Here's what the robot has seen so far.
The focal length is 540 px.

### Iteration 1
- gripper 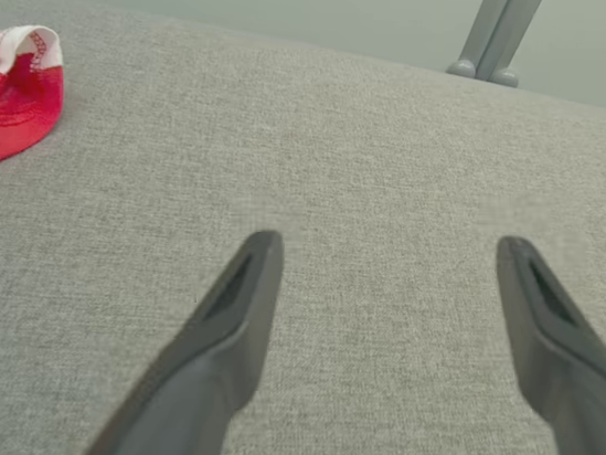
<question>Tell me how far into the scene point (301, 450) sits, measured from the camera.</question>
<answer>It's about 15.9 cm away.</answer>
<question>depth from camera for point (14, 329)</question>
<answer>It's 17.2 cm away.</answer>

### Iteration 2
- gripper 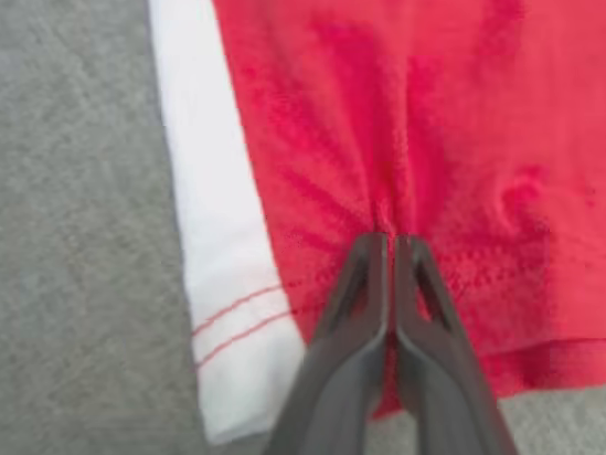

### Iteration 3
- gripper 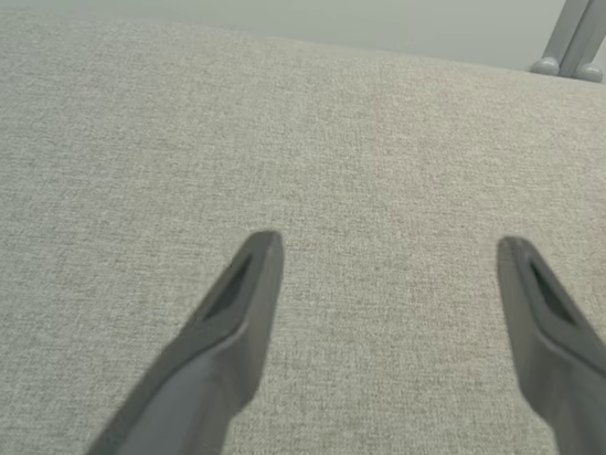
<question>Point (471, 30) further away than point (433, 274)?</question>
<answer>Yes.</answer>
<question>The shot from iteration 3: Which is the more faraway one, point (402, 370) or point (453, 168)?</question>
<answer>I'd go with point (453, 168).</answer>
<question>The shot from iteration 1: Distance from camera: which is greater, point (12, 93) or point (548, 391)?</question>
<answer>Point (12, 93), by depth.</answer>
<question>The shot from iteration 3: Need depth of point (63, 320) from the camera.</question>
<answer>Roughly 19.9 cm from the viewpoint.</answer>
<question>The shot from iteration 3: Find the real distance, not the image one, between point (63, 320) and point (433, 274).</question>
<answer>It comes to 14.0 cm.</answer>
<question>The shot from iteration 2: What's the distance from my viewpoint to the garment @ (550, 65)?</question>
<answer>10.3 cm, roughly.</answer>
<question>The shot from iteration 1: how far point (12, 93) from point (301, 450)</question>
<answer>Around 18.1 cm, point to point.</answer>
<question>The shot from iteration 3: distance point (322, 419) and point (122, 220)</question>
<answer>I'd say 11.7 cm.</answer>
